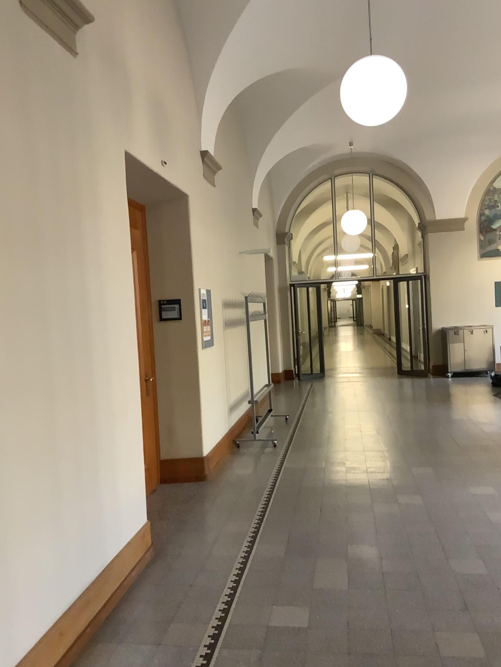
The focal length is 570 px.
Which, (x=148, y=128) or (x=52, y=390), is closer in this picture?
(x=52, y=390)

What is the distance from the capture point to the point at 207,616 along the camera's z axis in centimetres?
295

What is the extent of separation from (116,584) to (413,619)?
159 cm

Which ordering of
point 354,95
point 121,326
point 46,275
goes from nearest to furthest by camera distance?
1. point 46,275
2. point 121,326
3. point 354,95

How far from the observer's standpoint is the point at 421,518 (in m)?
4.10

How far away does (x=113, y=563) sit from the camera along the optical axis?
10.5 ft

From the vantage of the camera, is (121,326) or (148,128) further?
(148,128)

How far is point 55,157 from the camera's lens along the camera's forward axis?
276 cm

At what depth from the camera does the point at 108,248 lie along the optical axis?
3.37 meters

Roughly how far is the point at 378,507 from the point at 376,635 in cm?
167

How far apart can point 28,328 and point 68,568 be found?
1178 mm

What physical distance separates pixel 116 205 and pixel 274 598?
246 centimetres

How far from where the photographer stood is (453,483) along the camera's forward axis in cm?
475

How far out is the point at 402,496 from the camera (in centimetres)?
453

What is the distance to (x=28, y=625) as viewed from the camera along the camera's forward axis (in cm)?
240

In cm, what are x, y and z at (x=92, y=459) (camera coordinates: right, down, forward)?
(-84, 67, 304)

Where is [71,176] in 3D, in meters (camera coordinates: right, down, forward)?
(-0.93, -0.81, 2.94)

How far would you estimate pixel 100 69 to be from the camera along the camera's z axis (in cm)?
339

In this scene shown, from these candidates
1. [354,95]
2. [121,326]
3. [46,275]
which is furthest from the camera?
[354,95]

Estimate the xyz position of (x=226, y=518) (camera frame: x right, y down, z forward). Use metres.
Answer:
(-0.18, 1.40, 4.35)

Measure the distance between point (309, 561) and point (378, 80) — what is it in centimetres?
331

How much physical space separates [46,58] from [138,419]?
2.20 m
